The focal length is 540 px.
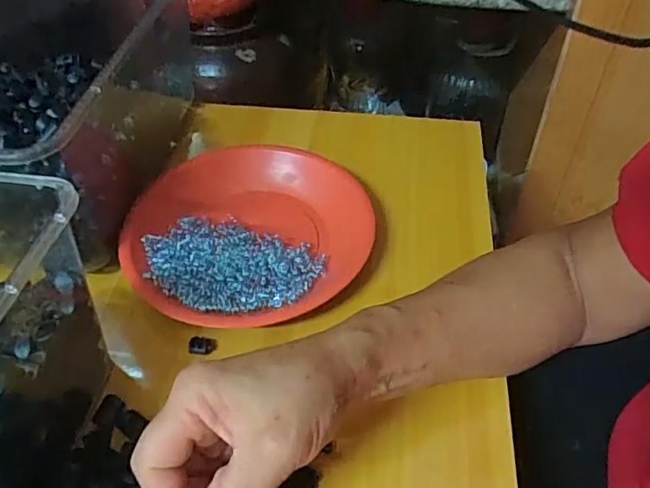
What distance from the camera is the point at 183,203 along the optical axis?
0.47m

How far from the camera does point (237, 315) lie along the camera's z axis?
38.6cm

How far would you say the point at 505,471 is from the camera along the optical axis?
1.079 feet

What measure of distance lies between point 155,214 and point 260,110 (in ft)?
0.61

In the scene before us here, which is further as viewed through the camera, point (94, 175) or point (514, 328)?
point (94, 175)

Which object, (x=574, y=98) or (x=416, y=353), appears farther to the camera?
(x=574, y=98)

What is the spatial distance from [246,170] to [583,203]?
56.7cm

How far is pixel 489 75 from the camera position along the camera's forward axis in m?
1.09

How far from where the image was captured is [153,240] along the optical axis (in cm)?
43.0

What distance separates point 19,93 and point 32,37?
20.7 cm

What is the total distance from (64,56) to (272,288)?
1.187ft

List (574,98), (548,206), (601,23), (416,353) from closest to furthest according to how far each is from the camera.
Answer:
(416,353)
(601,23)
(574,98)
(548,206)

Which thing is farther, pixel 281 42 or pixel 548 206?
pixel 281 42

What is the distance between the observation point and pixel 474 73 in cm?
106.6

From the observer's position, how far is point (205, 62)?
106.8 centimetres

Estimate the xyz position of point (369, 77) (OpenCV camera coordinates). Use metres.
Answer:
(0.113, -0.419, 1.367)

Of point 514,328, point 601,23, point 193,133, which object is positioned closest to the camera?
point 514,328

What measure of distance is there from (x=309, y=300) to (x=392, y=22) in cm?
100.6

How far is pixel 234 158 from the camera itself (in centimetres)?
49.8

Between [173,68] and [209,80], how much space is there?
78 mm

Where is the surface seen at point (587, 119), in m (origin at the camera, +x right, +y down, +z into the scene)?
(0.354, -0.167, 0.720)

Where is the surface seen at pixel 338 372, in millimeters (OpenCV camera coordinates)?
(7, 62, 259)

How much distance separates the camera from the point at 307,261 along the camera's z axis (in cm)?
42.5
